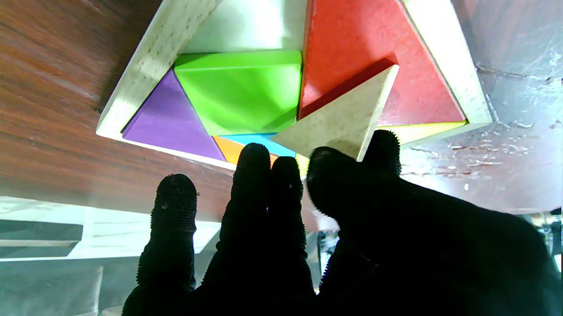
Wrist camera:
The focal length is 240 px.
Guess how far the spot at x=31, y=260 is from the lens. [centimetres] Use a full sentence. From where the picture was taken, the spot at x=31, y=260 is about 32.1 centimetres away.
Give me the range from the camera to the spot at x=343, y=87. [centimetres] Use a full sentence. From the lens, the spot at x=343, y=87 is about 10.0 centimetres away.
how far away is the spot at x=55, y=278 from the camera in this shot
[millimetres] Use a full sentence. In camera coordinates, the spot at x=55, y=278 has a depth of 336 millimetres.
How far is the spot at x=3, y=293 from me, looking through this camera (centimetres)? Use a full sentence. The spot at x=3, y=293 appears at a camera distance of 29.4 centimetres.
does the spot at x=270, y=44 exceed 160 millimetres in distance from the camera No
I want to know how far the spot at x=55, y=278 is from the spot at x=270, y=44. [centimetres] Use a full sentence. The 3D distance between the spot at x=55, y=278 and the spot at x=270, y=44 comes to 45.4 centimetres.
